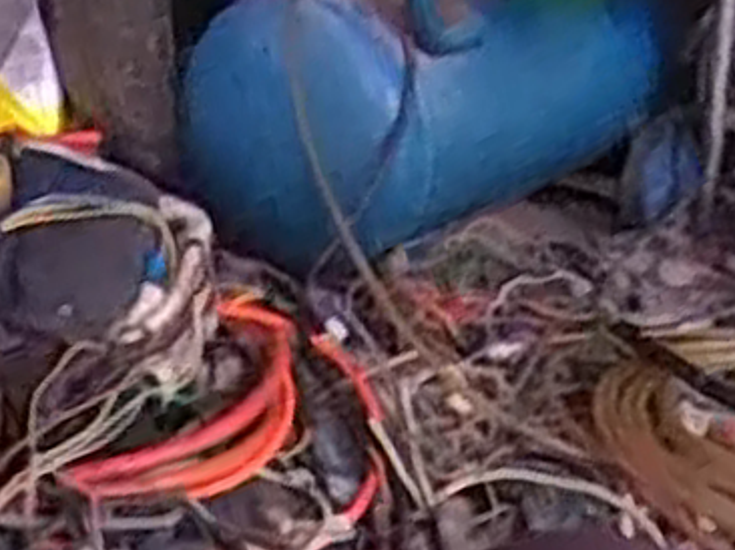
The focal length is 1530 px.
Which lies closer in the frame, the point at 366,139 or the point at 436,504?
the point at 436,504

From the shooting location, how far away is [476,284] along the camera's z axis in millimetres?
1431

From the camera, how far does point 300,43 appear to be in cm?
134.3

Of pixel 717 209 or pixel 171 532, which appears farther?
pixel 717 209

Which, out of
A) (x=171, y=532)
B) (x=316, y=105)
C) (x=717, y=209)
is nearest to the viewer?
(x=171, y=532)

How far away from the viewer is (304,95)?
1.29 m

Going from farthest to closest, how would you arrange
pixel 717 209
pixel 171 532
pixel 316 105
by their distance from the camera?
pixel 717 209 → pixel 316 105 → pixel 171 532

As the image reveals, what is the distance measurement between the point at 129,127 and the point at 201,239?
0.729 feet

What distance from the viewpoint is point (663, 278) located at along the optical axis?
149.4 cm

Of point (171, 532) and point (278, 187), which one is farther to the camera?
point (278, 187)

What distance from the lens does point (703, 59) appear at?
1769 mm

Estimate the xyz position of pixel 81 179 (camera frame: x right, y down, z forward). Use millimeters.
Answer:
(-242, -80, 1286)

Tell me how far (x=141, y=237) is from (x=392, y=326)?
0.22 m

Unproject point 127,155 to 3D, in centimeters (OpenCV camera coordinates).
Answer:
(-24.1, -12.0, 152.7)

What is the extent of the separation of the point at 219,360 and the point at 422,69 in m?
0.33

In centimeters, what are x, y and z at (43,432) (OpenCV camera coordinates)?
(-22.3, 10.8, 105.8)

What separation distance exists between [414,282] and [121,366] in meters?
0.38

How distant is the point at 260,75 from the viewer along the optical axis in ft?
4.57

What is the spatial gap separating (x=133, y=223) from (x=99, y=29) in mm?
286

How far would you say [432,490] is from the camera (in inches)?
43.24

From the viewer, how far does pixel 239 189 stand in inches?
56.54

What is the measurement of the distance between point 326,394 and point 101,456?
0.647 feet

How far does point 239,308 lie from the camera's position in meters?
1.32
